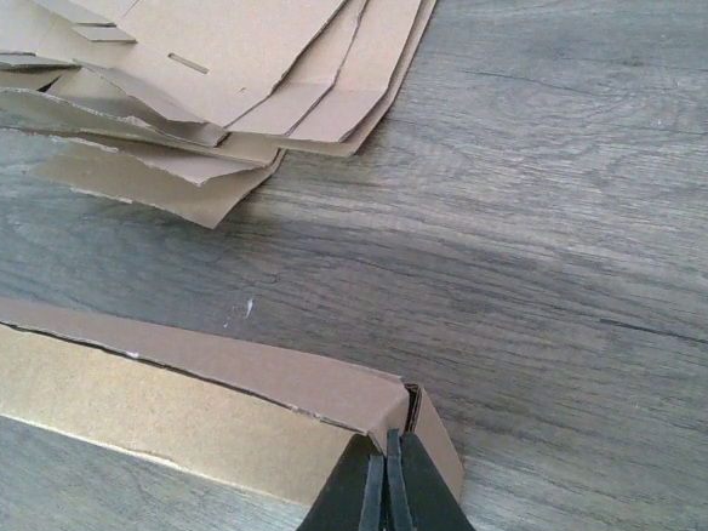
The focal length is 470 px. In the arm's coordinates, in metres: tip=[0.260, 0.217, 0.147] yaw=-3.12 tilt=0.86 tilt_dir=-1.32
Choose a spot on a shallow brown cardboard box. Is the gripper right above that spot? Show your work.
Shallow brown cardboard box: pixel (255, 417)
Spot straight below the gripper: (383, 461)
Gap right in the picture: about -0.024 m
Gap up in the picture: about 0.008 m
Picture right, in the arm's axes = (cos(yaw), sin(yaw)) = (cos(-3.12), sin(-3.12)) = (-1.000, -0.022)
Picture up, in the arm's axes = (-sin(yaw), cos(yaw)) = (0.022, -1.000)
Move = gap right * picture right + gap up * picture up = -0.024 * (-1.000, -0.022) + 0.008 * (0.022, -1.000) = (0.024, -0.007) m
New position = tip + move = (0.260, 0.217) + (0.024, -0.007) = (0.284, 0.210) m
Length of the move = sqrt(0.024^2 + (-0.007)^2) = 0.025 m
Lined up (within 0.02 m)? 0.025 >= 0.02, so no
